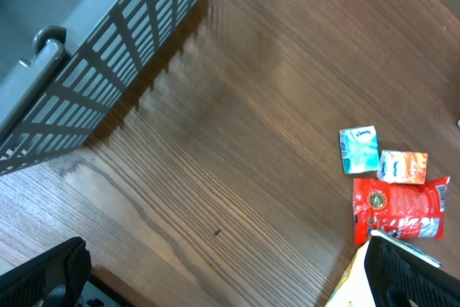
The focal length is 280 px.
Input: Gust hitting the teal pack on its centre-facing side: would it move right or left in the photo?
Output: right
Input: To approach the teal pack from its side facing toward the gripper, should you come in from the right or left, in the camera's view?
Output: left
